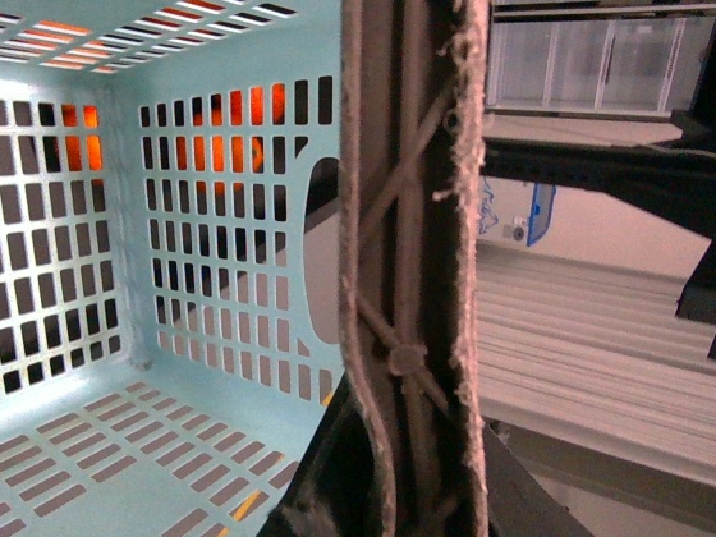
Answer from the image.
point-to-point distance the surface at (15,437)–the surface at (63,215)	14 cm
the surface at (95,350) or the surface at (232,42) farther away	the surface at (95,350)
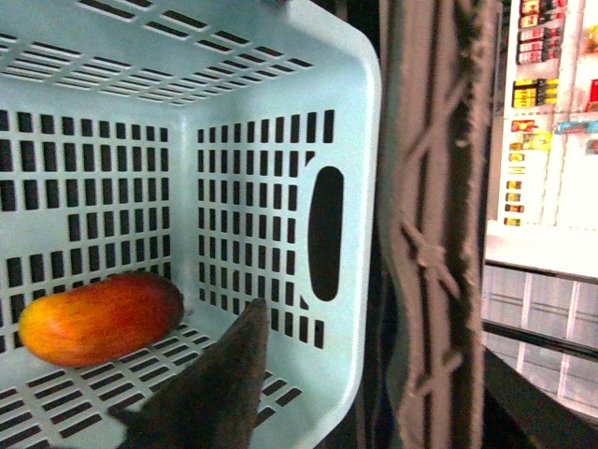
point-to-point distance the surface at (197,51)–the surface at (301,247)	16 cm
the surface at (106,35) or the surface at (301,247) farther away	the surface at (301,247)
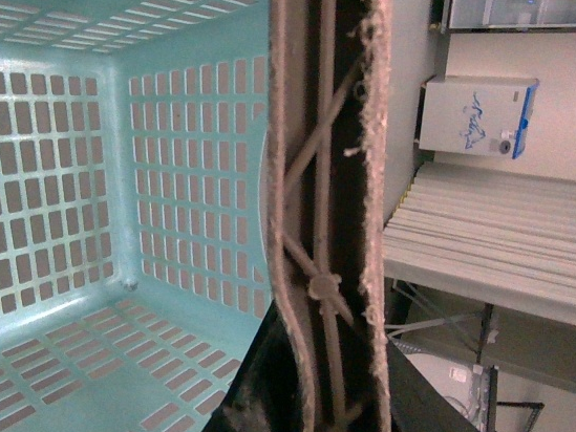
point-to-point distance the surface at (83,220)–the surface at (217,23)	19 cm
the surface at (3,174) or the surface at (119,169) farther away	the surface at (119,169)
